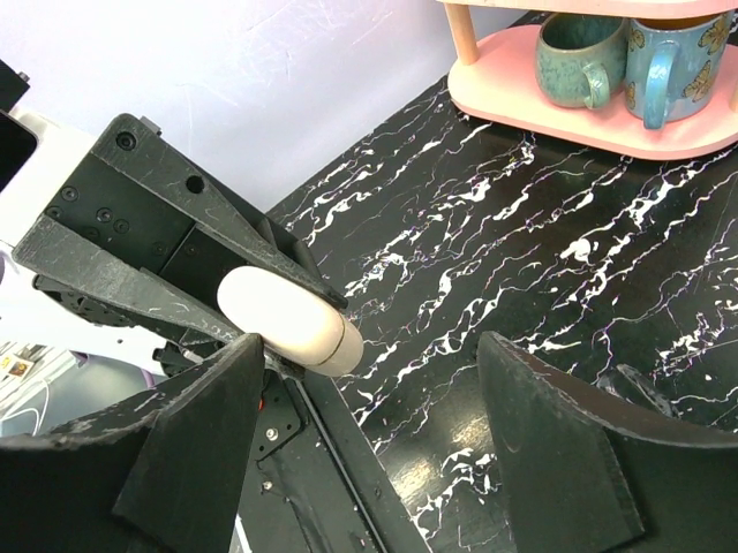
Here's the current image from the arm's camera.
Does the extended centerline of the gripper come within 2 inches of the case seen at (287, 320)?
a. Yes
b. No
a
